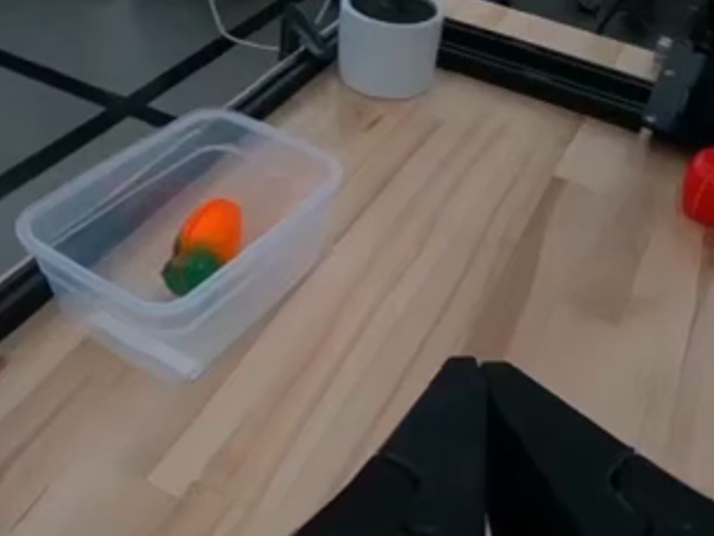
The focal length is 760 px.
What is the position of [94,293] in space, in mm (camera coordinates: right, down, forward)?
(-134, 13, 402)

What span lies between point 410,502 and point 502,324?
46.2 cm

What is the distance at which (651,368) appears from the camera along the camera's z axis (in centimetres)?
49.6

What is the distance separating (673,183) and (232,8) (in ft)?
8.117

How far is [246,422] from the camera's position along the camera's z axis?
0.444m

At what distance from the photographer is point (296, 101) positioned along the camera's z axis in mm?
703

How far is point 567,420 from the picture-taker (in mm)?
82

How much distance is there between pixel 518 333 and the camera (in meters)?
0.511

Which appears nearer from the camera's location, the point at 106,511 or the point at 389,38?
the point at 106,511

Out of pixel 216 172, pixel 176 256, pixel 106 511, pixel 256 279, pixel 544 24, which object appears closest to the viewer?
pixel 106 511

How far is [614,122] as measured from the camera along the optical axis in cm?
72.3

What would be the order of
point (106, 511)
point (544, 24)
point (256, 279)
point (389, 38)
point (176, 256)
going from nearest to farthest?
point (106, 511)
point (256, 279)
point (176, 256)
point (389, 38)
point (544, 24)

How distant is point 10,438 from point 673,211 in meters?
0.519

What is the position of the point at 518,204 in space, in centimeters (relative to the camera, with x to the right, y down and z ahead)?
(13.3, -5.2, 61.6)

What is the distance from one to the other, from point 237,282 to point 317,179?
0.360 feet

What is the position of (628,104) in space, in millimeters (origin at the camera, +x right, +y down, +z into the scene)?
(264, -159, 719)

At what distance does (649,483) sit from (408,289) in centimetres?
46.7

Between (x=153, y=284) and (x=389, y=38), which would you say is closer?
(x=153, y=284)

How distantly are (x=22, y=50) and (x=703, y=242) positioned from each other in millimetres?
2407

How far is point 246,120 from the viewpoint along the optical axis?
519mm

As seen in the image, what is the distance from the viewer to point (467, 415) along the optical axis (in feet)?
0.277

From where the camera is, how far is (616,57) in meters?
0.823

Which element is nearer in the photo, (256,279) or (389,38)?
(256,279)
